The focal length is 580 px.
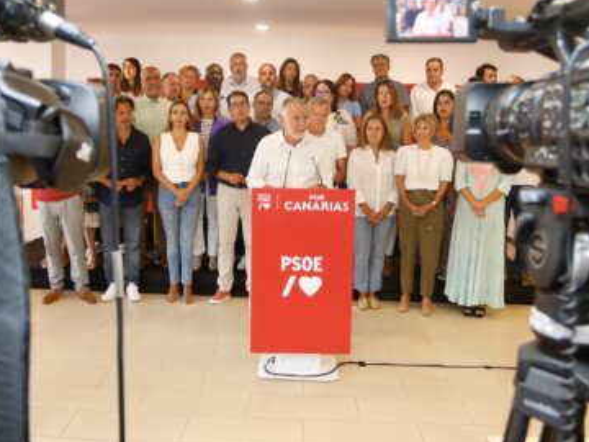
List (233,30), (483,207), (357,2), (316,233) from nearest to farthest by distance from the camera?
(316,233), (483,207), (357,2), (233,30)

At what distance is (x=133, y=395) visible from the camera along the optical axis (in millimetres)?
3103

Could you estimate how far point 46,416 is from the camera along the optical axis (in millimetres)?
2889

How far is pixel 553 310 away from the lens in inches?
38.1

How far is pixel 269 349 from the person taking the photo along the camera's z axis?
331 cm

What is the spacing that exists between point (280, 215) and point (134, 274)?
2186 mm

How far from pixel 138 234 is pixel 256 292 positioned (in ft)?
6.26

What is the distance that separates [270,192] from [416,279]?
8.28ft

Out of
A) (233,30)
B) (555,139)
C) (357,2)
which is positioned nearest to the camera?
(555,139)

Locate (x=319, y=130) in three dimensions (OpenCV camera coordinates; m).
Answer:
(0.18, -0.67, 4.17)

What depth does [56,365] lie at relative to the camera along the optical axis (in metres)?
3.49

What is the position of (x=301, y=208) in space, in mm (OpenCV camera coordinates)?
(36, -78, 3271)

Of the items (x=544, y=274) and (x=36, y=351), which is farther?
(x=36, y=351)

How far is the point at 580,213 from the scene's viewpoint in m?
0.90

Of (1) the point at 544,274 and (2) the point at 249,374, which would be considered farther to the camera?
(2) the point at 249,374

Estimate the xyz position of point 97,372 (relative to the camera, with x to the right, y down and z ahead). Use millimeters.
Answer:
(-1154, 871, 3420)

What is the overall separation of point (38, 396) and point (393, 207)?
2751 millimetres

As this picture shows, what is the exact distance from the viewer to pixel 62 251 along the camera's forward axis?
5492 mm

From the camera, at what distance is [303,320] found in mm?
3320

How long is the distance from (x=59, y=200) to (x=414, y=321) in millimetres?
2879

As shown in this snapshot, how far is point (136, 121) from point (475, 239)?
3172 millimetres

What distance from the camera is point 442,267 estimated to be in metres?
5.23
